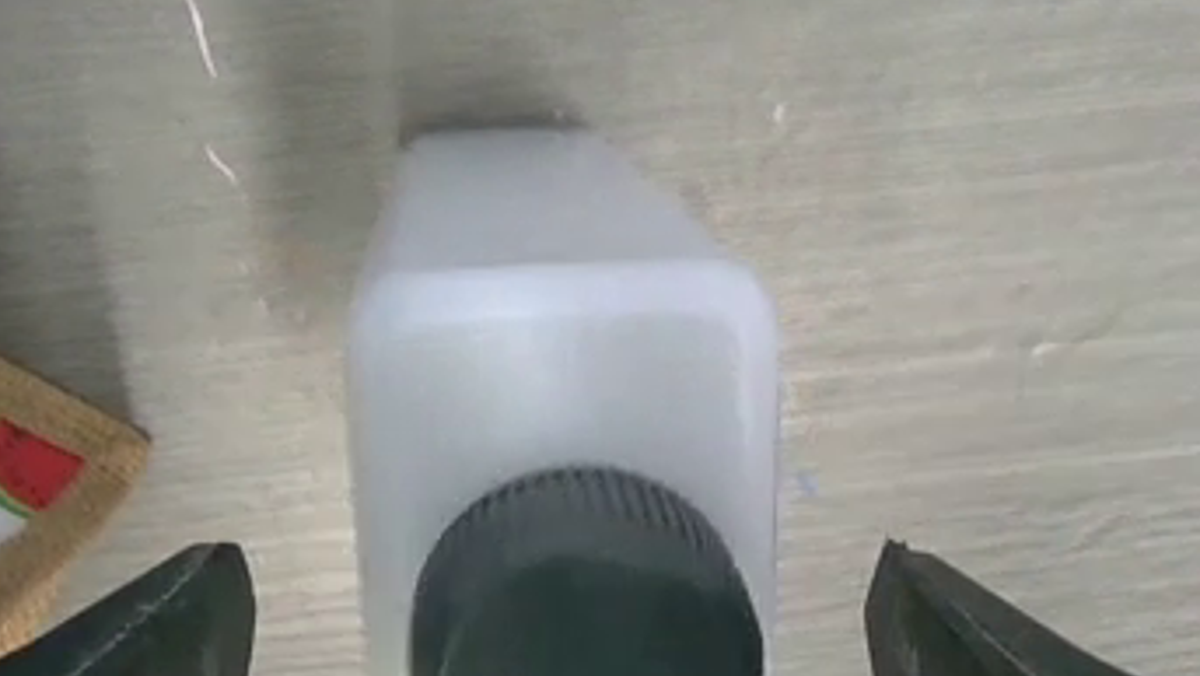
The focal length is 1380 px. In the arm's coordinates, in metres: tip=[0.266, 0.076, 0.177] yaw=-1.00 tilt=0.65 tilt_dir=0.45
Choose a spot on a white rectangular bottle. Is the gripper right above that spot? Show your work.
White rectangular bottle: pixel (561, 348)
Spot straight below the gripper: (555, 579)
Gap right in the image ≈ 0.001 m
Gap up in the image ≈ 0.027 m
Image right, in the arm's axes = (cos(yaw), sin(yaw)) = (cos(-1.00), sin(-1.00)) = (0.540, -0.841)
Image up, in the arm's axes = (-sin(yaw), cos(yaw)) = (0.841, 0.540)
Move = gap right × image right + gap up × image up = 0.001 × (0.540, -0.841) + 0.027 × (0.841, 0.540) = (0.023, 0.014) m
Goal = tip + move = (0.266, 0.076) + (0.023, 0.014) = (0.289, 0.090) m
Distance to move = √(0.023² + 0.014²) = 0.027 m
Lined up (within 0.02 m)? 0.027 ≥ 0.02, so no
